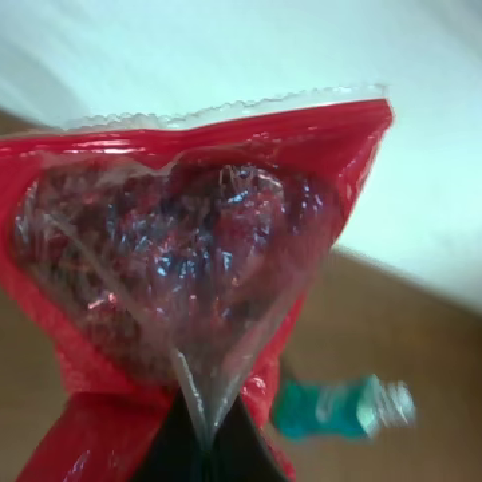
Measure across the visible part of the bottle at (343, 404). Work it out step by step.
Real size ~ 5.6 cm
Edge pixels: (343, 384), (343, 435)
Apparent size = 435 - 384 = 51 px
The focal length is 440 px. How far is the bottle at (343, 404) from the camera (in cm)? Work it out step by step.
Distance from the camera = focal length * real size / apparent size = 440 * 5.6 / 51 = 48.3 cm
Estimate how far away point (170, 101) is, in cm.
50.6
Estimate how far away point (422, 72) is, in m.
0.451
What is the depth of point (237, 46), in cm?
43.6
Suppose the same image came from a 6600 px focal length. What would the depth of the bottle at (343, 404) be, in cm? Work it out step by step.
Distance from the camera = focal length * real size / apparent size = 6600 * 5.6 / 51 = 724.7 cm
